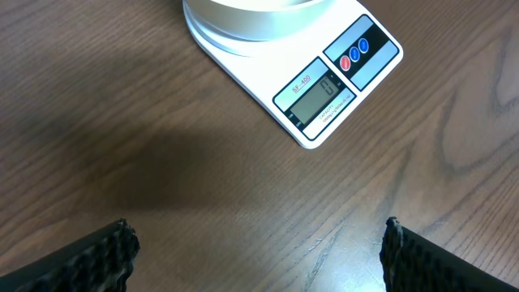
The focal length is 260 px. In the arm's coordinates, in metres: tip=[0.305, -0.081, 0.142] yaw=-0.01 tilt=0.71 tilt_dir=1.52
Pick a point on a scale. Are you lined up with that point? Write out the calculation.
Scale: at (306, 52)
Going straight down, the gripper lands at: (254, 224)
Offset right in the picture: about 0.048 m
Offset up in the picture: about 0.162 m
Picture right, in the arm's axes = (cos(yaw), sin(yaw)) = (cos(-0.01), sin(-0.01)) = (1.000, -0.010)
Picture up, in the arm's axes = (-sin(yaw), cos(yaw)) = (0.010, 1.000)
Move = offset right * picture right + offset up * picture up = 0.048 * (1.000, -0.010) + 0.162 * (0.010, 1.000) = (0.050, 0.162) m
New position = tip + move = (0.305, -0.081) + (0.050, 0.162) = (0.355, 0.081) m
Length of the move = sqrt(0.050^2 + 0.162^2) = 0.170 m
Lined up (within 0.02 m)? 0.170 >= 0.02, so no
